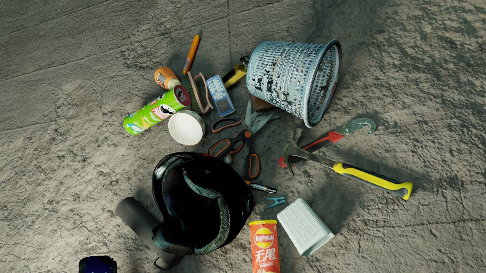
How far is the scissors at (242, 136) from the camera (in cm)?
103.5
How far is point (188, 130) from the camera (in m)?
1.027
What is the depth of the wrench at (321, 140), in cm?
93.6
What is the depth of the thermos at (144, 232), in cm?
99.3
